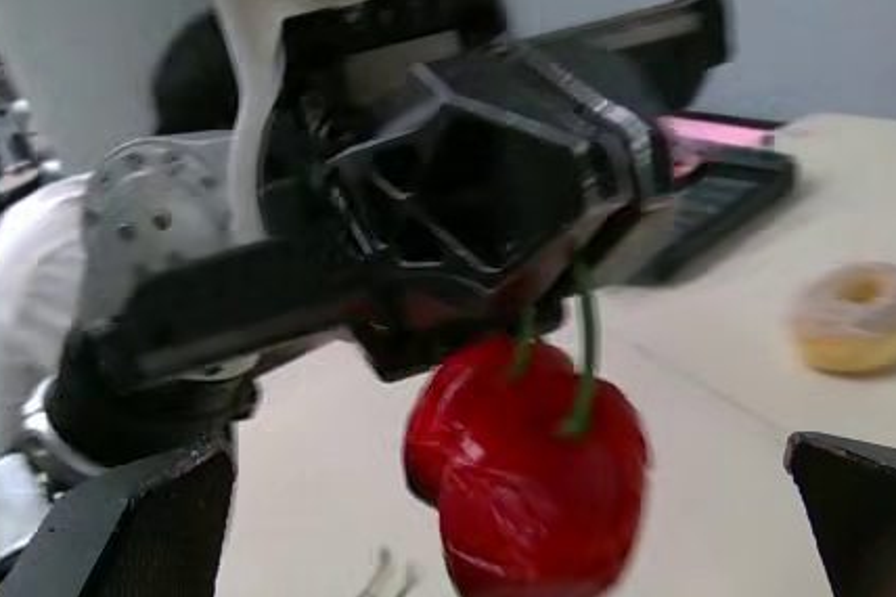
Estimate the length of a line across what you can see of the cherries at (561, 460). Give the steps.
Physical size ≈ 2.7 cm
Endpoints: (438, 515), (641, 425)
Size in the image = √((641 - 438)² + (515 - 425)²) = 222 px
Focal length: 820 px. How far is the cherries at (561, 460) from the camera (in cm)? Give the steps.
Depth = focal length × physical size / size in the image = 820 × 2.7 / 222 = 10.0 cm
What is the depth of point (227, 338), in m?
0.13
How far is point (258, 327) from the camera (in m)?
0.13
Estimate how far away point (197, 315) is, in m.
0.13
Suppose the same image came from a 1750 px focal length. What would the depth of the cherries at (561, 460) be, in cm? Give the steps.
Depth = focal length × physical size / size in the image = 1750 × 2.7 / 222 = 21.3 cm
